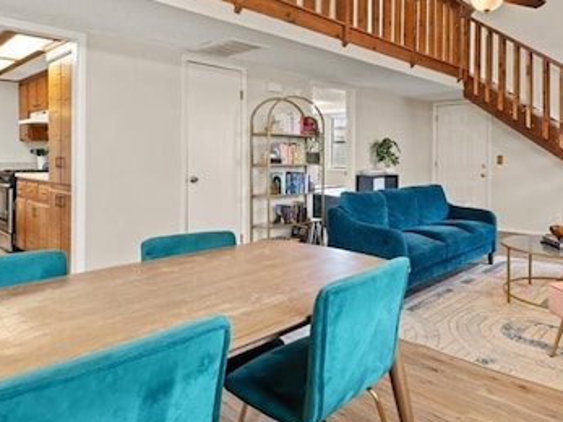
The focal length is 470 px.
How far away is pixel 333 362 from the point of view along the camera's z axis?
1398 millimetres

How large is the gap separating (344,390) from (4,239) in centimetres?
639

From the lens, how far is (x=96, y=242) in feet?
13.7

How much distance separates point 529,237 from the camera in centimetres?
395

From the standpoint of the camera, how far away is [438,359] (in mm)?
2784

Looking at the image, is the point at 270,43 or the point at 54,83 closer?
the point at 270,43

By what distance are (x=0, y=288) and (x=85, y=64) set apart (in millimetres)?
2662

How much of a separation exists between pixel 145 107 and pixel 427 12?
340 cm

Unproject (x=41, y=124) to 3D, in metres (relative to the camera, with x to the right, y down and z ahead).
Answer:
(-3.29, -1.26, 7.03)

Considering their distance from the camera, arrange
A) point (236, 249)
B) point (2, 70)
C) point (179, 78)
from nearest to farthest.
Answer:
point (236, 249) → point (179, 78) → point (2, 70)

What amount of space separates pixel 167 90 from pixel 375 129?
3.25 meters

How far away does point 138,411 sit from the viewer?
103 cm

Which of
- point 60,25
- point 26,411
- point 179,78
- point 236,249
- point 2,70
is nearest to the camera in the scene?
point 26,411

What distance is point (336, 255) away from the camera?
221 centimetres

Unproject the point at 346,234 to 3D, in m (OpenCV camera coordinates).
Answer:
(0.59, 0.20, 4.09)

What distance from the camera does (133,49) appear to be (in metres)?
4.21

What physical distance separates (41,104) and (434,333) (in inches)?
222

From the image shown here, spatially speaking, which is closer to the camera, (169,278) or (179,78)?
(169,278)

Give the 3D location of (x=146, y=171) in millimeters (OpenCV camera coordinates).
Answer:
(-1176, -380, 4423)

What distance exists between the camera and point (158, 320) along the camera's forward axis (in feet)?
4.72

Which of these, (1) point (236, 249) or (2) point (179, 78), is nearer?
(1) point (236, 249)

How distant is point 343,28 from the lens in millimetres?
4081

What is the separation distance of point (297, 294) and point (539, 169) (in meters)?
5.78
